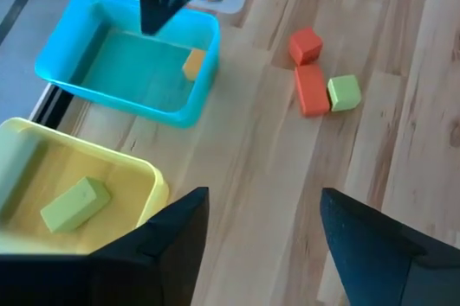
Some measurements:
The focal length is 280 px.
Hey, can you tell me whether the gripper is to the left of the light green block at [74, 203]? no
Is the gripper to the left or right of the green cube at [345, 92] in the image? left
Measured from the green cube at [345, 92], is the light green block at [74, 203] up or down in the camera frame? down
